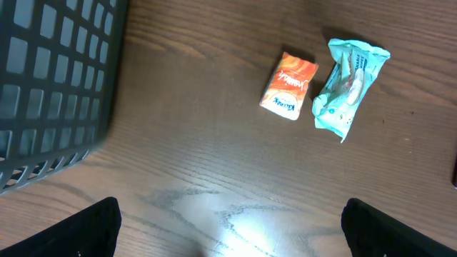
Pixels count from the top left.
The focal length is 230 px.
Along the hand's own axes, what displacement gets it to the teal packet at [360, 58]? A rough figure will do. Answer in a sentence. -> The displacement from the fingertips to the teal packet at [360, 58] in the end-effector frame is 15 centimeters to the right, 3 centimeters up and 21 centimeters forward.
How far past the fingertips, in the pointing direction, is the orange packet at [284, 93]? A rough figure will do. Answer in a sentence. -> Moving straight along its axis, the tool tip reaches the level of the orange packet at [284, 93] after 21 centimeters.
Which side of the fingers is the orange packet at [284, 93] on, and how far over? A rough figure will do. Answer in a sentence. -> The TCP must translate sideways to align with the orange packet at [284, 93], by 7 centimeters to the right.
